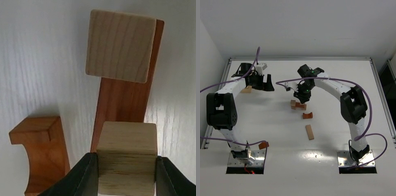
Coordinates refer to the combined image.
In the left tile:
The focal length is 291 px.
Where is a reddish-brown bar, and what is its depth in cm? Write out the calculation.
Pixel: (128, 99)
Opposite edges: (101, 80), (150, 91)
Span in the image = √((150 − 101)² + (91 − 80)²) = 50 px
Physical span ≈ 2.9 cm
Distance = focal length × physical span ÷ span in the image = 291 × 2.9 ÷ 50 = 16.9 cm
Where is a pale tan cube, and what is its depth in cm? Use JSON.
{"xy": [126, 155], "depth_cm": 14.1}
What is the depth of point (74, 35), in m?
0.205
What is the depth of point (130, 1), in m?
0.195
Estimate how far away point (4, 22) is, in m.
0.205
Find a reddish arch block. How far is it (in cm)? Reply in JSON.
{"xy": [42, 151], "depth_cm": 22.6}
